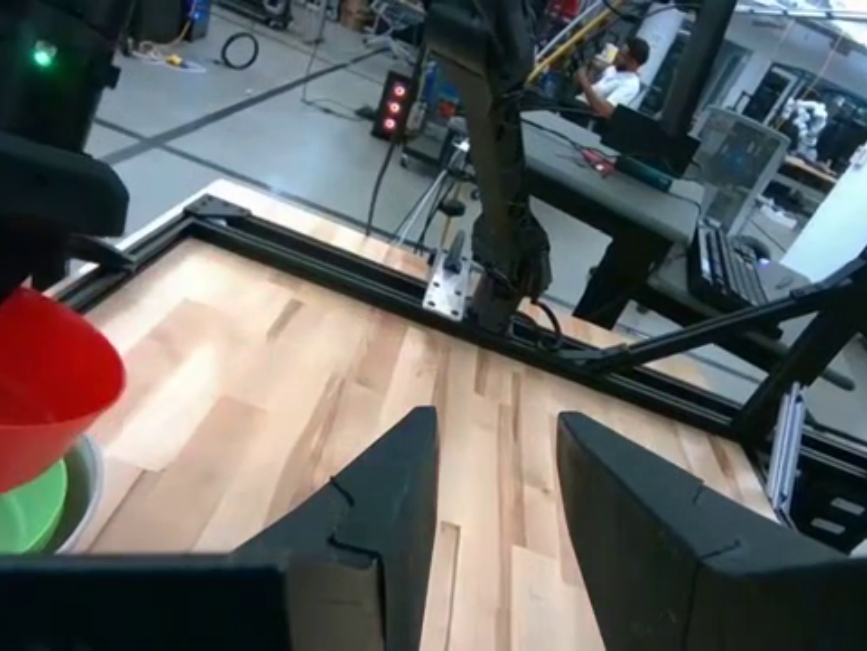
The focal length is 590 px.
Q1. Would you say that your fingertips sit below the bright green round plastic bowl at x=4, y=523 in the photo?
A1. no

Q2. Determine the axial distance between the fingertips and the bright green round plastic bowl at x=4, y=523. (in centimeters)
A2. 16.5 cm

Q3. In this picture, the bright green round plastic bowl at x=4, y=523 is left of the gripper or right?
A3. left

